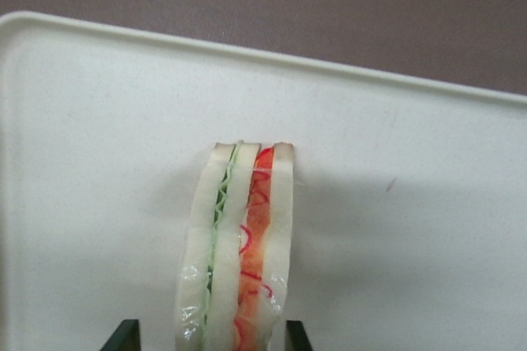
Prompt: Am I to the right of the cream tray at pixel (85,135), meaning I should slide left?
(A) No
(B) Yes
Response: B

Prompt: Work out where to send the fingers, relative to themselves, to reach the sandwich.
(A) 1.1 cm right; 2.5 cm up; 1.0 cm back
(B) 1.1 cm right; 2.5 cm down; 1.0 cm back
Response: A

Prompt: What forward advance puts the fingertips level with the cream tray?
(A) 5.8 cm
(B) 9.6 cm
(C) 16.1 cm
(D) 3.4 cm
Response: A

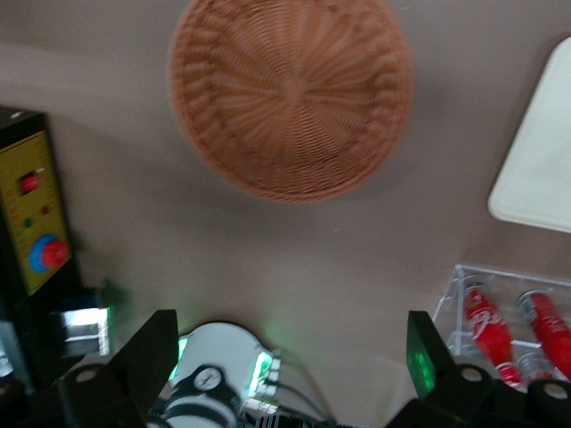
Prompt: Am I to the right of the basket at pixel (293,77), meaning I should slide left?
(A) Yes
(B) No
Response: A

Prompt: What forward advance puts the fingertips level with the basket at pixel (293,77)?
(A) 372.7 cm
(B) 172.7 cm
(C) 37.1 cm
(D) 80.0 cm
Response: C

